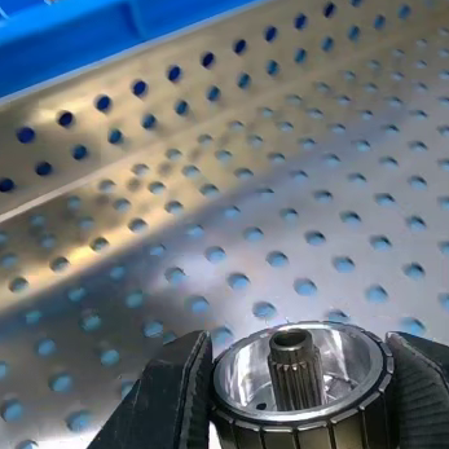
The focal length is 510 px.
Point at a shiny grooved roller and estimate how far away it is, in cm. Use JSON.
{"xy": [302, 416], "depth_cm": 8.2}
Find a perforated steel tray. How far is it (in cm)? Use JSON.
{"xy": [419, 159], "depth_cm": 19.0}
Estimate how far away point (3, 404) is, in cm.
14.4
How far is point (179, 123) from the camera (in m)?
0.214
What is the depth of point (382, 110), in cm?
21.2
